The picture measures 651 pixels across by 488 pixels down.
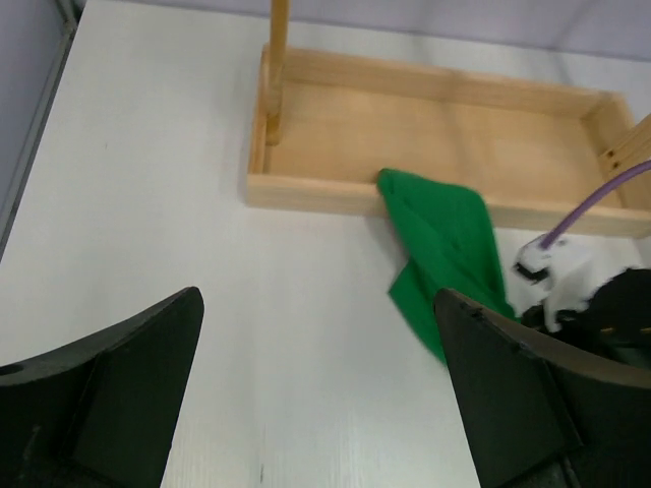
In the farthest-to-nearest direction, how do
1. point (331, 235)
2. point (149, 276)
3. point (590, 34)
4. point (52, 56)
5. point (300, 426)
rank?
point (590, 34) → point (52, 56) → point (331, 235) → point (149, 276) → point (300, 426)

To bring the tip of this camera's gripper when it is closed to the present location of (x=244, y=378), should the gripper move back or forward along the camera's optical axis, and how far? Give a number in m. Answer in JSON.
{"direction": "forward", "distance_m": 0.258}

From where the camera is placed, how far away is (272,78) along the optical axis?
0.44m

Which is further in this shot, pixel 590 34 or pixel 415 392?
pixel 590 34

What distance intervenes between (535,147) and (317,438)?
52.4cm

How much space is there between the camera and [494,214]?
51.0 cm

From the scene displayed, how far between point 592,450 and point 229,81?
0.60m

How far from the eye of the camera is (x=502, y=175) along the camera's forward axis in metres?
0.57

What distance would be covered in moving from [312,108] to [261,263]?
0.25 metres

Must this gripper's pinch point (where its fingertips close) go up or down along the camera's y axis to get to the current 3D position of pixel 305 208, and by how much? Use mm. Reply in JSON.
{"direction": "up", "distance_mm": 68}

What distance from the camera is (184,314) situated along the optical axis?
5.05 inches

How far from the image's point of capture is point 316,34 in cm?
64.8

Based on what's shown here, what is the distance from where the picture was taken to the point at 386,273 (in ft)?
1.58

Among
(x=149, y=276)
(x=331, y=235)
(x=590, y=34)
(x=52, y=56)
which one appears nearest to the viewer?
(x=149, y=276)

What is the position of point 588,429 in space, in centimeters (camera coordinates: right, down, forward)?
(4.3, 3.0, 6.5)

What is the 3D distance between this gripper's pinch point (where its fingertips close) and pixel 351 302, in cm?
31.5

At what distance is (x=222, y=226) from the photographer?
475 millimetres

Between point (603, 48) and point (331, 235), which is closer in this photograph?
point (331, 235)

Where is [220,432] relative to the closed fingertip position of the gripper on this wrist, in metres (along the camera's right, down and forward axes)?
(-0.102, 0.161, 0.235)

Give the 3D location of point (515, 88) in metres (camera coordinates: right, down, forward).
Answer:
(0.291, -0.246, 0.608)

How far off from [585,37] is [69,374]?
92.7cm

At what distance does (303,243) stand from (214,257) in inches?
4.18

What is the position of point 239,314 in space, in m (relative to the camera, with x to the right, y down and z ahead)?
(-0.096, 0.073, 0.434)

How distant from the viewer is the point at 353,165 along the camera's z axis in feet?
1.77

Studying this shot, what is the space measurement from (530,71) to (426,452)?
649 mm

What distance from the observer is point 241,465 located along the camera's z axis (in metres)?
0.38
